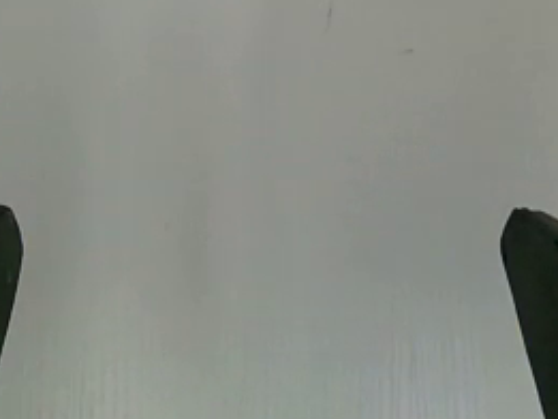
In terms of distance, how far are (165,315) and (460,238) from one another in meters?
0.15

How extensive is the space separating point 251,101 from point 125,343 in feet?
0.45

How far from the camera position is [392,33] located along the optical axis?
0.45 meters

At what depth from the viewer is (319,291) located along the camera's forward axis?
425mm

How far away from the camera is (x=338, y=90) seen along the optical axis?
0.44m

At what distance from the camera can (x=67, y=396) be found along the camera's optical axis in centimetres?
41.3

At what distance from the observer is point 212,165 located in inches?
16.99

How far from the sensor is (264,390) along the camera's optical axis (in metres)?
0.42

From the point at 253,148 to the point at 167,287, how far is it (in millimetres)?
83

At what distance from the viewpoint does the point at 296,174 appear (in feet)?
1.42

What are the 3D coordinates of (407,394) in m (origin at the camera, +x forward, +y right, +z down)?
(0.420, 0.063, 0.090)

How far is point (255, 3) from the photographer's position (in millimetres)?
445

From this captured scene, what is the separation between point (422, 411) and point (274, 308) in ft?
0.29

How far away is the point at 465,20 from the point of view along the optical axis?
0.45 metres

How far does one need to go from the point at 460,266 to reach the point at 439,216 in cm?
2.7

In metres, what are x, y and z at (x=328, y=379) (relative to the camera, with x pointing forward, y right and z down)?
(0.419, 0.024, 0.082)

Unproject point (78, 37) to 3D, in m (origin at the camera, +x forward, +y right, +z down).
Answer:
(0.438, -0.107, -0.092)

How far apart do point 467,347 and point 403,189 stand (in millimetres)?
85
